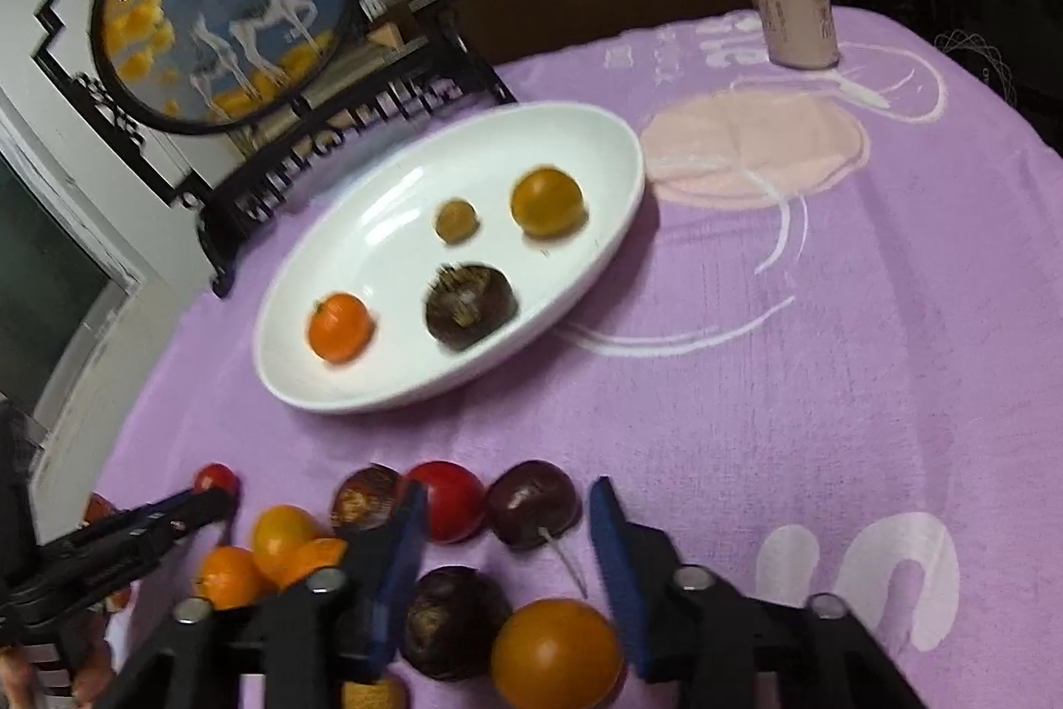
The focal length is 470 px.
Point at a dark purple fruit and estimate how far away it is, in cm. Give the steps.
Position in the image: (469, 303)
Opposite edges: (426, 326), (504, 276)
Size in pixels = sqrt((504 - 426)**2 + (326 - 276)**2) = 93 px
True size ~ 4.1 cm
Depth = focal length * true size / size in pixels = 470 * 4.1 / 93 = 20.7 cm
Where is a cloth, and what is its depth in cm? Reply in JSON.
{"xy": [844, 361], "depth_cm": 13.9}
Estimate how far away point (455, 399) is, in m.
0.209
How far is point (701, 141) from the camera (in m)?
0.248
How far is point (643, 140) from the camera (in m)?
0.273
